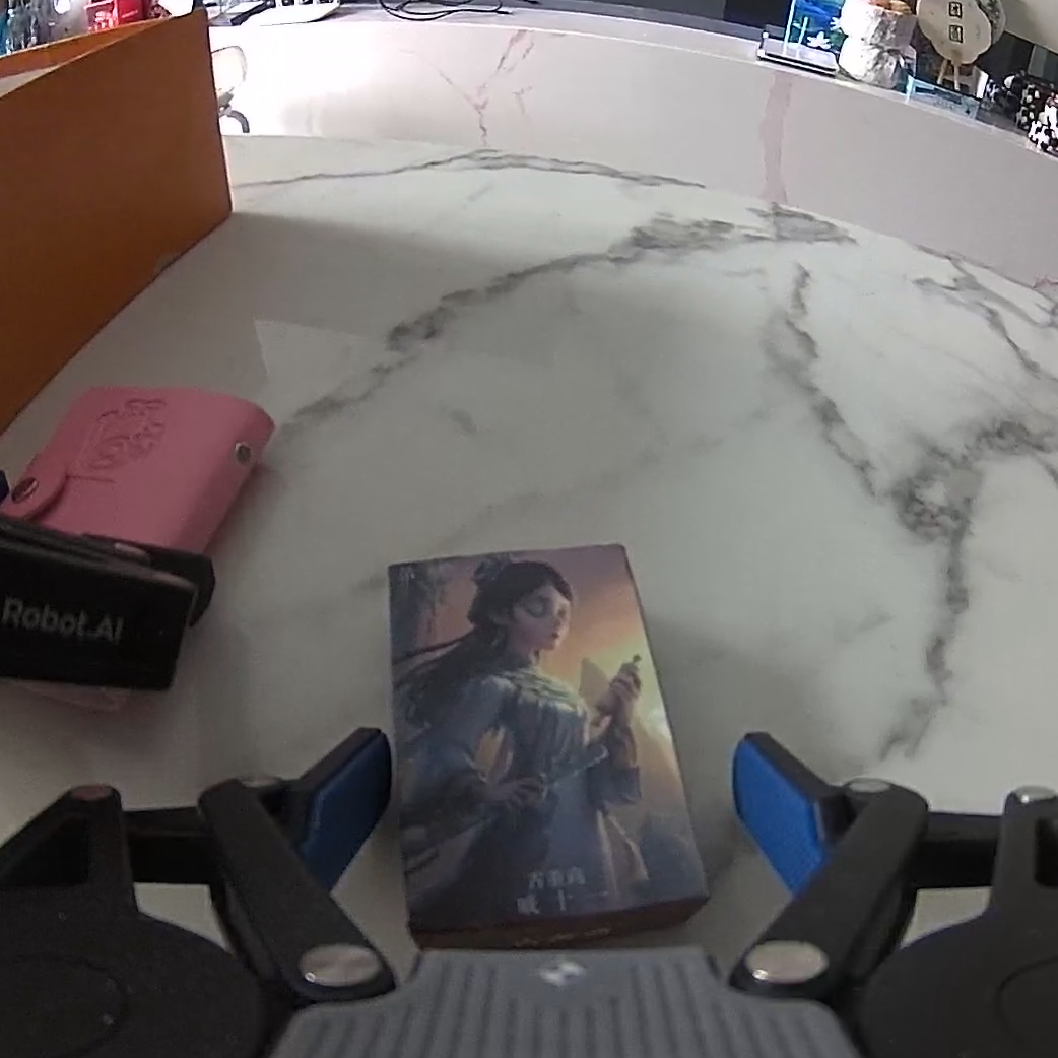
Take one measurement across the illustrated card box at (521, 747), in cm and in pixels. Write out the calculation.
Physical size ≈ 5.5 cm
Edges: (396, 761), (670, 732)
Size in pixels = √((670 − 396)² + (761 − 732)²) = 276 px
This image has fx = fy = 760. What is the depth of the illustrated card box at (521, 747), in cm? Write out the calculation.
Depth = focal length × physical size / size in pixels = 760 × 5.5 / 276 = 15.1 cm
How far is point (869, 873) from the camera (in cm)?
7.2
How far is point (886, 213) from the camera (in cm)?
124.6
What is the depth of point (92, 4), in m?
1.313
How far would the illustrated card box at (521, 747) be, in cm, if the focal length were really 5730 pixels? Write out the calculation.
Depth = focal length × physical size / size in pixels = 5730 × 5.5 / 276 = 114.2 cm
